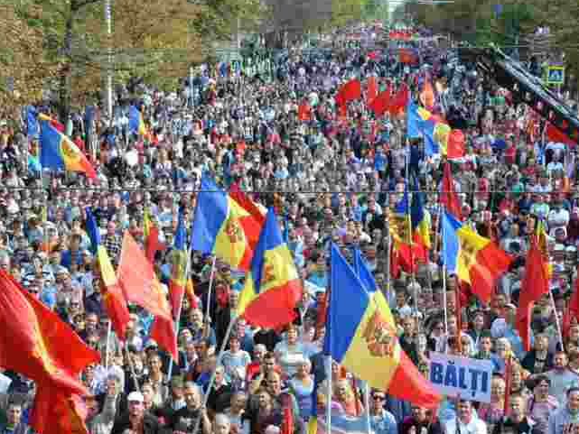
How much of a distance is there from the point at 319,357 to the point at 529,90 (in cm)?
738

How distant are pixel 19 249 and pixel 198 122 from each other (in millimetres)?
21231

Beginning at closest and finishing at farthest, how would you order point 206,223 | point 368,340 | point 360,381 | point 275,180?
point 368,340 < point 360,381 < point 206,223 < point 275,180

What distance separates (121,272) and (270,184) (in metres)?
14.2

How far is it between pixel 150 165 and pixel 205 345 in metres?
17.8

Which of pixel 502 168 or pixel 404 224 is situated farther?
pixel 502 168

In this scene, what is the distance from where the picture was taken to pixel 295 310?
15964 mm

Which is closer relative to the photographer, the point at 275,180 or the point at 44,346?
the point at 44,346

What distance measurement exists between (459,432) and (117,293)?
3.63m

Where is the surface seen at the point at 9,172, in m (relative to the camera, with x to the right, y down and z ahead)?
(-5.31, -0.84, 30.03)

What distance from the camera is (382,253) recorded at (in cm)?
2012

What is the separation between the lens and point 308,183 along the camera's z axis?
27.7 m

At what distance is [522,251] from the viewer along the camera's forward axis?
66.4 ft

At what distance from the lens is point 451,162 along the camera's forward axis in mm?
29808

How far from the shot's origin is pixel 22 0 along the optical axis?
33949 mm

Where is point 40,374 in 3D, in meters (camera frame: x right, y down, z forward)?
(-1.64, 1.04, 10.43)

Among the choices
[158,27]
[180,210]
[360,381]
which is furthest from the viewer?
[158,27]

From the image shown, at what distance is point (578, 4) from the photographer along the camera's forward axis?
134 ft

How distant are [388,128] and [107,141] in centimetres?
696

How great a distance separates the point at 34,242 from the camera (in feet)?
66.6

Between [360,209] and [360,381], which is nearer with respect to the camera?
[360,381]

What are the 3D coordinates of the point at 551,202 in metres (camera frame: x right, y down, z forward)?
(3.77, -0.21, 23.08)

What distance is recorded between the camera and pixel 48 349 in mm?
10562
